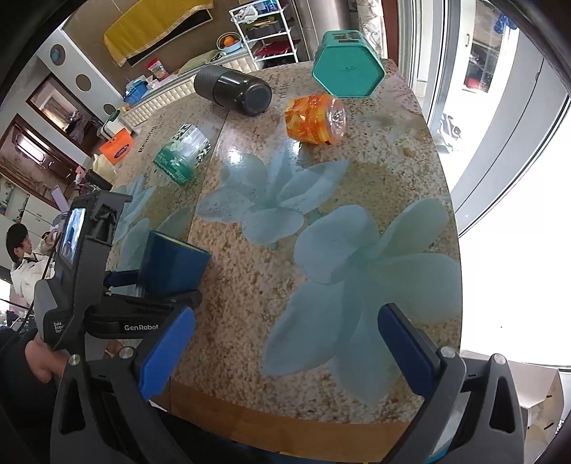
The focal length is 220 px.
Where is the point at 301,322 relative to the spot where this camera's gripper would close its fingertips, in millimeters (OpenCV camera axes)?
(12, 42, 75)

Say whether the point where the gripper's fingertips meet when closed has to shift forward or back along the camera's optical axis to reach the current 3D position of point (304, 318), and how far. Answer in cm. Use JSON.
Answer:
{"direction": "forward", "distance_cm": 7.5}

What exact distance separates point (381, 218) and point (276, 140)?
18.2 centimetres

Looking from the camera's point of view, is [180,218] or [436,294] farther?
[180,218]

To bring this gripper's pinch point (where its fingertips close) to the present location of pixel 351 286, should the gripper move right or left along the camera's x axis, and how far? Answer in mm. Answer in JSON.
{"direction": "right", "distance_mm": 61}

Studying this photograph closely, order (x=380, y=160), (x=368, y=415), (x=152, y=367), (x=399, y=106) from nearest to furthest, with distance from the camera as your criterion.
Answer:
(x=152, y=367), (x=368, y=415), (x=380, y=160), (x=399, y=106)

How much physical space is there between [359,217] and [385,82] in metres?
0.281

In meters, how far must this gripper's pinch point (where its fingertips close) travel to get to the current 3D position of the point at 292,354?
0.099

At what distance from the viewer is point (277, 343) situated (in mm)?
203

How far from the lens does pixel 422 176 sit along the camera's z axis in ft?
0.712

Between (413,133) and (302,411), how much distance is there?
36.2 centimetres

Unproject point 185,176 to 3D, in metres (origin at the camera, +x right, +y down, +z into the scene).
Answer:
(-0.149, -0.097, 0.286)

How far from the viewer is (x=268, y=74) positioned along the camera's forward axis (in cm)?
37.1

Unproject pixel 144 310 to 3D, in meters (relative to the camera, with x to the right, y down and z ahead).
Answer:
(-0.115, 0.055, 0.143)

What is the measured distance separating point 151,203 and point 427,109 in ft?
3.924

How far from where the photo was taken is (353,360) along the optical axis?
17.9 centimetres

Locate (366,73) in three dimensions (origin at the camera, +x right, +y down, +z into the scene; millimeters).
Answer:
(115, -247, 234)

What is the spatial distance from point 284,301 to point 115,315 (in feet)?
0.514

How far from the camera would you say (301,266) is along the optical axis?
0.222 meters

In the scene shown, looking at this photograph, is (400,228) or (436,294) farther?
(400,228)

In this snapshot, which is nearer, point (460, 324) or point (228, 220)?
point (460, 324)

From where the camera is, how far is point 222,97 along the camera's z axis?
293 millimetres

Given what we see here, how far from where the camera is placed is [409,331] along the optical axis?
8.1cm

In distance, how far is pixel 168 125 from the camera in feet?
1.338

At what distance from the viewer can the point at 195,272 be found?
0.220 meters

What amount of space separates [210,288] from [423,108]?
1.218 m

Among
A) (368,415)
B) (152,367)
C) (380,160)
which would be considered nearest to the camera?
(152,367)
